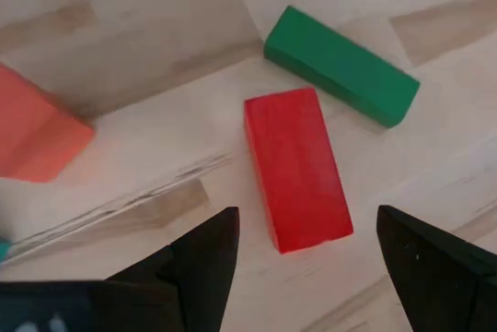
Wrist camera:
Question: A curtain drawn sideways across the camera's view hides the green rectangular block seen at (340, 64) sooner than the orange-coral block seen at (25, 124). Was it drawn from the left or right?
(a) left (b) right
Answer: (b) right

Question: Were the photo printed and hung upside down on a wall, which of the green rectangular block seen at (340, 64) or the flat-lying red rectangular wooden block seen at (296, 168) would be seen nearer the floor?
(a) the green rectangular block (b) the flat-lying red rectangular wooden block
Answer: (a) the green rectangular block

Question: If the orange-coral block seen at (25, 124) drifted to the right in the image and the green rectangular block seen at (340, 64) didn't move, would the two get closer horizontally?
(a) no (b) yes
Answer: (b) yes

